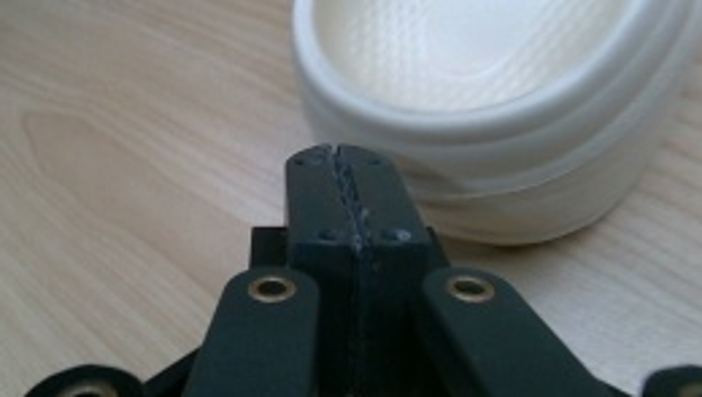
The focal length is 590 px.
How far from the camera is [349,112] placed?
0.348 ft

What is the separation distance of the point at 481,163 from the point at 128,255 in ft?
0.368

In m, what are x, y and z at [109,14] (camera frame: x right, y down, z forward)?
(-0.096, -0.073, 0.221)

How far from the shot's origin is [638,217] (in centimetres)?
14.5

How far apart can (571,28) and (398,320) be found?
0.256ft

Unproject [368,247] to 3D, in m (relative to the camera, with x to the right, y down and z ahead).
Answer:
(0.002, 0.006, 0.077)

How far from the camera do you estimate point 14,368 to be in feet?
0.514

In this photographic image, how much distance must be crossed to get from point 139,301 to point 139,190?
0.120ft

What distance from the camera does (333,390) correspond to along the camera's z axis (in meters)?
0.081

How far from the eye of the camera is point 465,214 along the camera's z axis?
0.381 feet

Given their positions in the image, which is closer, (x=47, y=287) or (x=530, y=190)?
(x=530, y=190)

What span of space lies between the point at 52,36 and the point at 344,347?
0.204 m

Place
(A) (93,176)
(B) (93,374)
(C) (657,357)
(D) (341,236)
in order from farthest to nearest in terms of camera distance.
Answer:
(A) (93,176) > (C) (657,357) > (D) (341,236) > (B) (93,374)

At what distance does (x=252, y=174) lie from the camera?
0.564ft

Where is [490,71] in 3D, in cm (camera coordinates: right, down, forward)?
(2.9, -2.7, 12.6)

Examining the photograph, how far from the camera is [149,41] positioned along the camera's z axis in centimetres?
20.9

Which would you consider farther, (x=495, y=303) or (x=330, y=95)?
(x=330, y=95)

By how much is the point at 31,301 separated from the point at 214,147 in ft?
0.233

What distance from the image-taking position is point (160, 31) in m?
0.210

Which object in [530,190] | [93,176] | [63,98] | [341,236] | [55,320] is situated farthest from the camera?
[63,98]

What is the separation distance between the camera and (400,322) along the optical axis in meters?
0.079

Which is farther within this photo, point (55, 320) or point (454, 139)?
point (55, 320)

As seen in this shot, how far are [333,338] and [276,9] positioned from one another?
152mm
